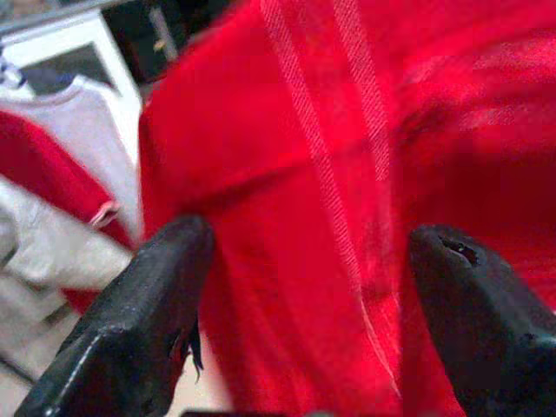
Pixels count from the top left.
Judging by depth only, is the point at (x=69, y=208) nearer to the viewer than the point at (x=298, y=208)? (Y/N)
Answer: N
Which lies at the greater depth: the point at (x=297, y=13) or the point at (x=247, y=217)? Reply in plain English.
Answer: The more distant is the point at (x=247, y=217).
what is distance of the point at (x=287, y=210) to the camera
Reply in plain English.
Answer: Approximately 102mm.
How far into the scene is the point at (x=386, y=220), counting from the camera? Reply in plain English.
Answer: I'd estimate 104mm.
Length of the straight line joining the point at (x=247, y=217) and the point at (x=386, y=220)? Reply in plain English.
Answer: The distance is about 41mm.
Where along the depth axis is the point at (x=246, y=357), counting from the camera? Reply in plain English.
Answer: It's roughly 118mm from the lens.
